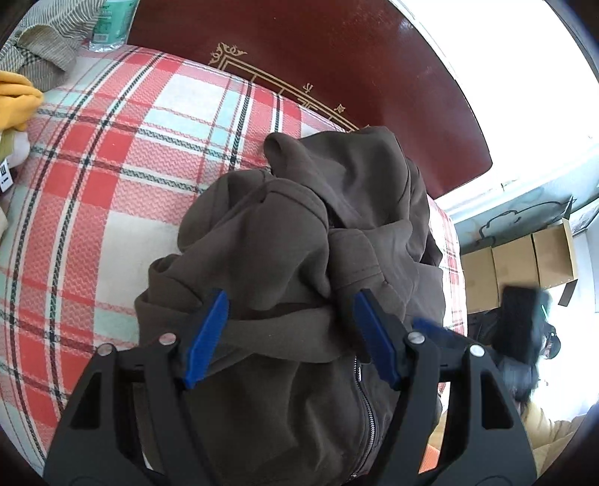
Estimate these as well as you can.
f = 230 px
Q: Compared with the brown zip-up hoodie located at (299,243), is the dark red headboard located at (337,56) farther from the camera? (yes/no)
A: Yes.
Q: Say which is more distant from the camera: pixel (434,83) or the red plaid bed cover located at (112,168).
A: pixel (434,83)
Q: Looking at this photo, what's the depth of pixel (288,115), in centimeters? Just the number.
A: 31.2
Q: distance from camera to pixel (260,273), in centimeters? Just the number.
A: 13.5
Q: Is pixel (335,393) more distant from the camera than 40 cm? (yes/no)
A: No.
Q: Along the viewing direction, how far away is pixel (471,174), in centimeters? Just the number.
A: 47.1
